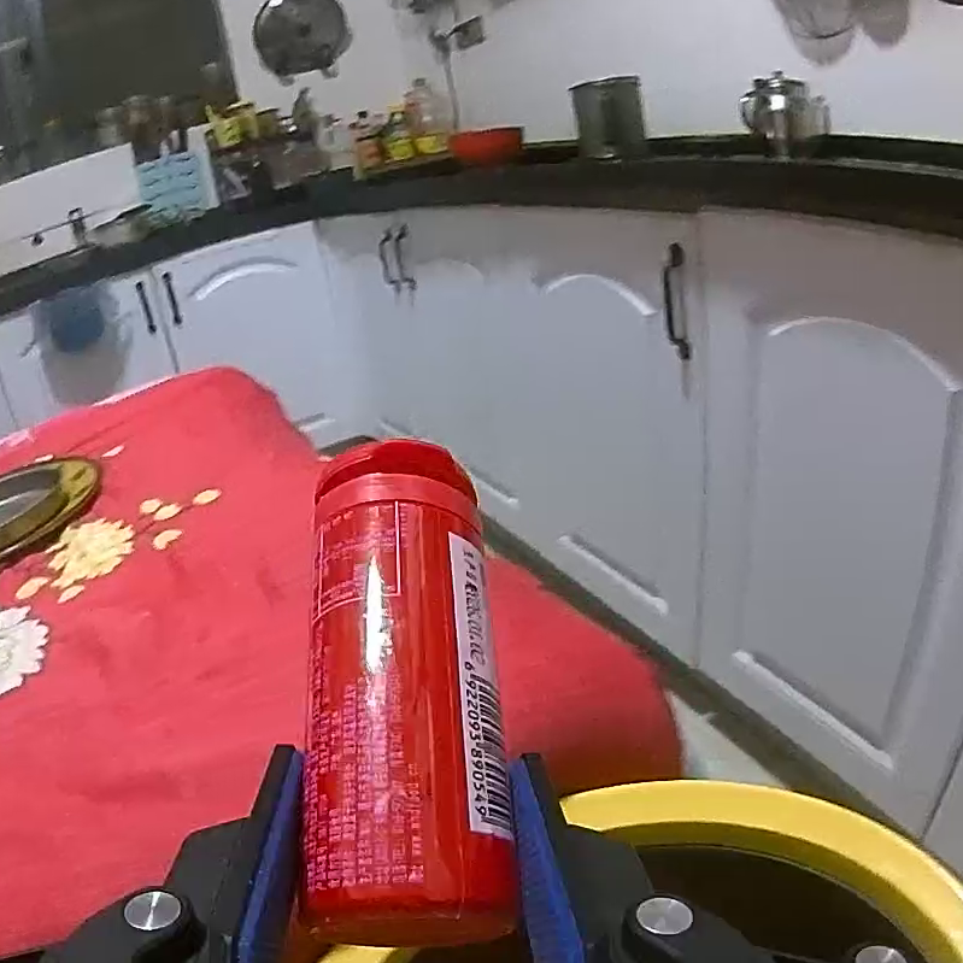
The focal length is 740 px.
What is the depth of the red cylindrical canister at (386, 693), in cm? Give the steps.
Actual span ≈ 3.1 cm
Edge pixels: (308, 690), (500, 698)
Span in the image = √((500 - 308)² + (698 - 690)²) = 192 px
Distance from the camera = focal length · actual span / span in the image = 740 · 3.1 / 192 = 11.9 cm
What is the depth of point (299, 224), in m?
1.600
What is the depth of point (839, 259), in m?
0.502
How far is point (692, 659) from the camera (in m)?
0.941
